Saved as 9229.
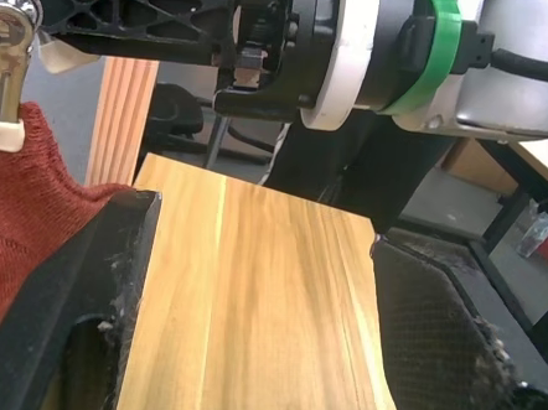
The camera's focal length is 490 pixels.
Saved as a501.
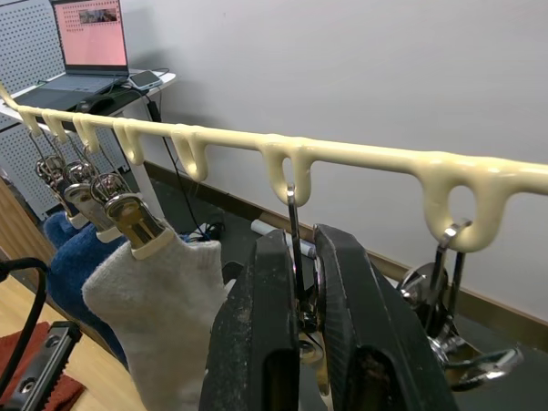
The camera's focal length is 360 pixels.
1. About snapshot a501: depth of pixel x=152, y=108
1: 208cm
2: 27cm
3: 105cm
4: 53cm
3
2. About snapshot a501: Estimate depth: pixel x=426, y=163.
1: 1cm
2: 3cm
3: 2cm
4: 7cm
4
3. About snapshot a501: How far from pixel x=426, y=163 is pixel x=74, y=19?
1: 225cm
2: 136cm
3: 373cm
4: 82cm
2
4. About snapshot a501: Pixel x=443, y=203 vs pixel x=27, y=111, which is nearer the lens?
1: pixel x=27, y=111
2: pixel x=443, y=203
2
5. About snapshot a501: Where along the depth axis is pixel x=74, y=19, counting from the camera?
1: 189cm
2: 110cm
2
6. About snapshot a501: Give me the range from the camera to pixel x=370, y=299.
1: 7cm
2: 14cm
1
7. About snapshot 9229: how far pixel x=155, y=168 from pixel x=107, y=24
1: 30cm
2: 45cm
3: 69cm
2
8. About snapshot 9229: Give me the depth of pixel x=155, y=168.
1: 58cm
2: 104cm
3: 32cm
1
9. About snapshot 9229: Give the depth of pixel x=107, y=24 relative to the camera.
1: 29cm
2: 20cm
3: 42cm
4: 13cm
4
